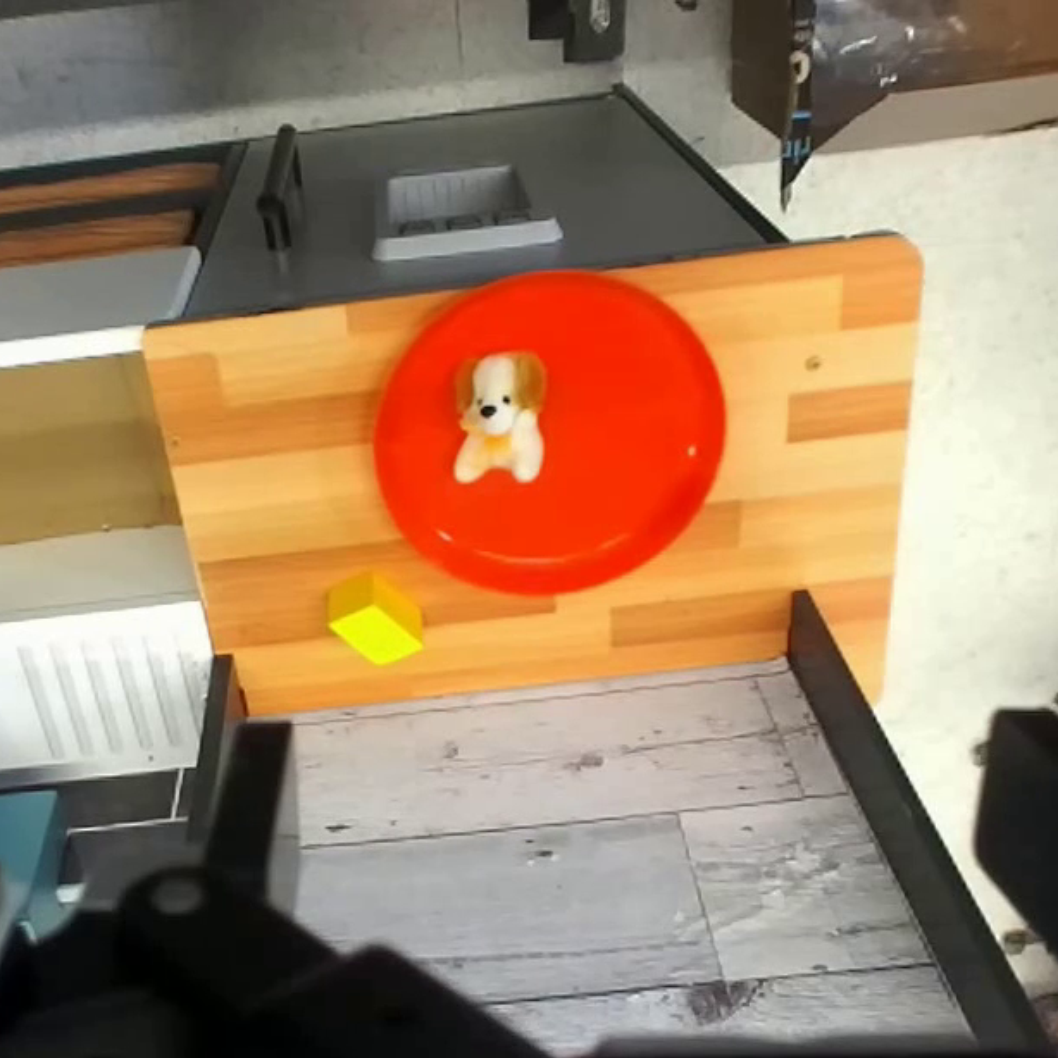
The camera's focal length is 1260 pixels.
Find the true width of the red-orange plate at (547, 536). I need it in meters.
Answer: 0.176 m.
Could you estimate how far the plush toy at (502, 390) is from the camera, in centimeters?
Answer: 60.3 cm.
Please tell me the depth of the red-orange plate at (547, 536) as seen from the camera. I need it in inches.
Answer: 26.9 in.
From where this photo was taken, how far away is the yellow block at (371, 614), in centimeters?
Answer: 70.2 cm.
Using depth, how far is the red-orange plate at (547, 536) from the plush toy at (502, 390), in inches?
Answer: 4.2 in.
